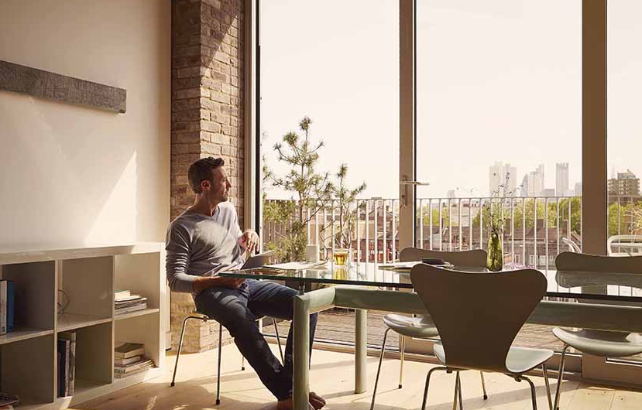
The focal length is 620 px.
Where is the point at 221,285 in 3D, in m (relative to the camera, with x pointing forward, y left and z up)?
(3.23, 0.51, -0.41)

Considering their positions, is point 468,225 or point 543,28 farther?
point 468,225

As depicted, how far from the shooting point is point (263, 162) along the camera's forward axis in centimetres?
490

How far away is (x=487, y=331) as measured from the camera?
212 cm

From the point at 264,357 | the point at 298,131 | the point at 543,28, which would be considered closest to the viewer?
the point at 264,357

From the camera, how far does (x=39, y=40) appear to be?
3555 mm

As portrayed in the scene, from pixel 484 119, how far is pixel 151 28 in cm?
240

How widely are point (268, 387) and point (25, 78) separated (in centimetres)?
208

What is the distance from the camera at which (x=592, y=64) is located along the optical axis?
3.50 meters

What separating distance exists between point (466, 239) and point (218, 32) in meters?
2.87

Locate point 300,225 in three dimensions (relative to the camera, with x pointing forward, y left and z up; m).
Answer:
(5.17, 0.17, -0.17)

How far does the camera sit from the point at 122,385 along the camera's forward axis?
3527 mm

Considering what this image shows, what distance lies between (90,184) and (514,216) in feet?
12.0

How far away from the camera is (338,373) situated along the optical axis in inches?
148

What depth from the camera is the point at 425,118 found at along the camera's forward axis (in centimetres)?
410

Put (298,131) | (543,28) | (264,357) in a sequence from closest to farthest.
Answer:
(264,357), (543,28), (298,131)

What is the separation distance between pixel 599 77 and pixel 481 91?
3.07 ft

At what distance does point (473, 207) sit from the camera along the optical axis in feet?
18.3

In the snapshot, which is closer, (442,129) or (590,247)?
(590,247)

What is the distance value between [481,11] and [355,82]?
147 centimetres

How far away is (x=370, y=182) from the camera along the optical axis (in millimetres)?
5426

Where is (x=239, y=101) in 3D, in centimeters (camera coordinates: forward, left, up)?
(473, 61, 78)
